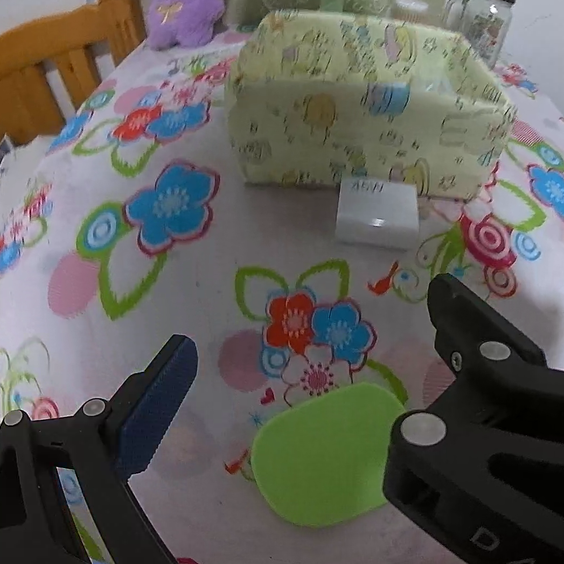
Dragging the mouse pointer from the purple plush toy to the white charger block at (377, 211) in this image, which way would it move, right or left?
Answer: right
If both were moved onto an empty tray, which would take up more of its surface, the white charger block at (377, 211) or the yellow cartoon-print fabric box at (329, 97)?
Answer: the yellow cartoon-print fabric box
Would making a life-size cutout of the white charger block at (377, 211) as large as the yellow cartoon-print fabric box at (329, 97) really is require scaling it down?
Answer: no
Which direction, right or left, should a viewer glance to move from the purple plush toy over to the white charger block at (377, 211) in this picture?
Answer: right
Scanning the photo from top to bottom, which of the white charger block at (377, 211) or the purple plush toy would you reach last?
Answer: the white charger block
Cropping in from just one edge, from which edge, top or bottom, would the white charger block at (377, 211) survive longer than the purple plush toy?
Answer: top
